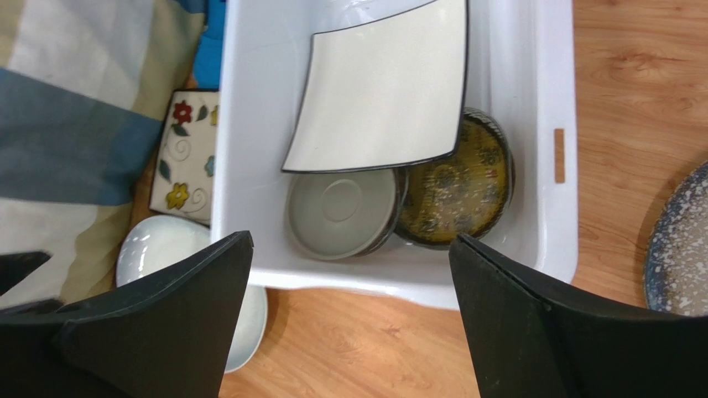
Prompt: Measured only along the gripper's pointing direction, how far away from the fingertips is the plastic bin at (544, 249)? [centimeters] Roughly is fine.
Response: 4 cm or so.

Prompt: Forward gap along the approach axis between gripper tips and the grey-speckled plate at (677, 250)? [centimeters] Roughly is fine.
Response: 8 cm more.

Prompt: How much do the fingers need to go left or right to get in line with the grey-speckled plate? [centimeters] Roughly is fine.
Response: Maybe 29 cm to the right.

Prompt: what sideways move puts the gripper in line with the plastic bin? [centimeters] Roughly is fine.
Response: From here, 13 cm to the right.

